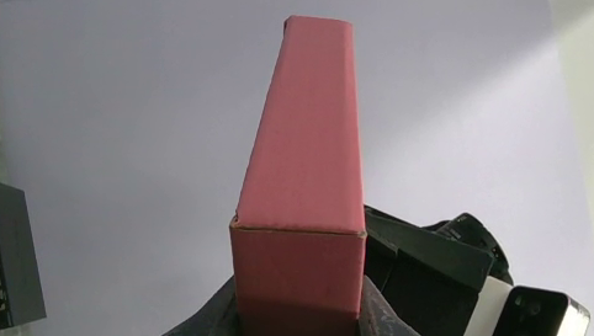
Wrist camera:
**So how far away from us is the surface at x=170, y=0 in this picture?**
84.5cm

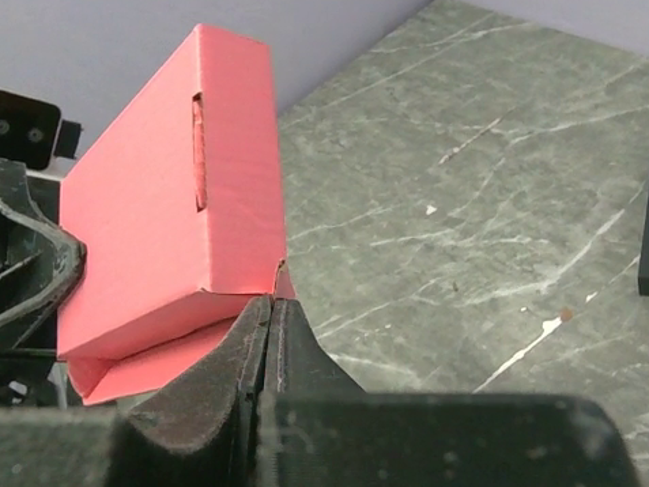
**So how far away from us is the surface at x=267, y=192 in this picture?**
16.6cm

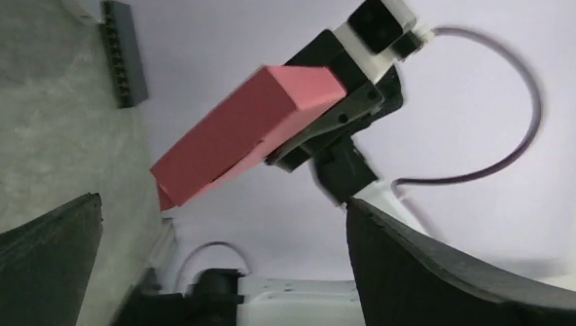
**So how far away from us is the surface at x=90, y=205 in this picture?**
13.2cm

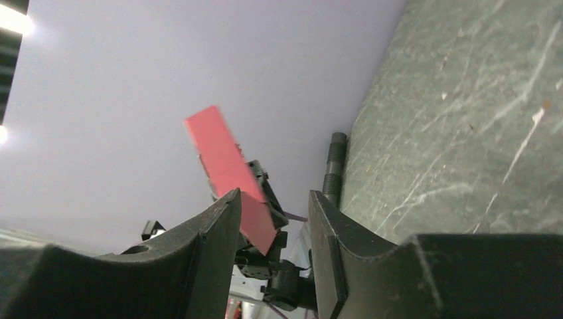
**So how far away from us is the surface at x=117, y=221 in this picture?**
82.9cm

